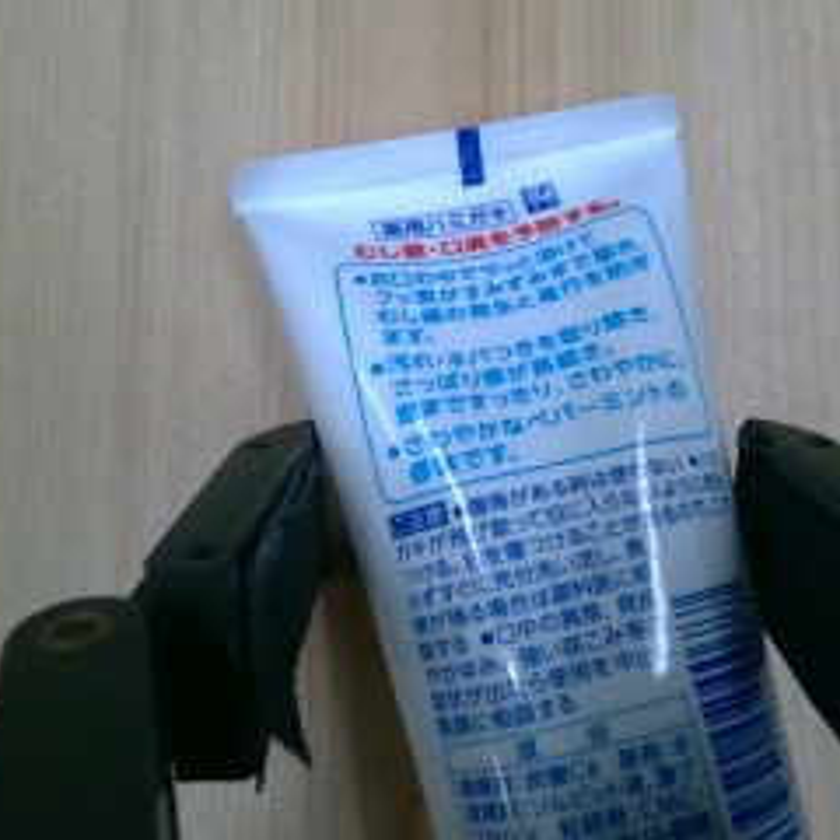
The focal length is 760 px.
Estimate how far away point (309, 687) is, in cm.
10.5
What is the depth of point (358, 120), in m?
0.11
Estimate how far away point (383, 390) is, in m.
0.09
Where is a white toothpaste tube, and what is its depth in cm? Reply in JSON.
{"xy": [512, 421], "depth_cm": 8.8}
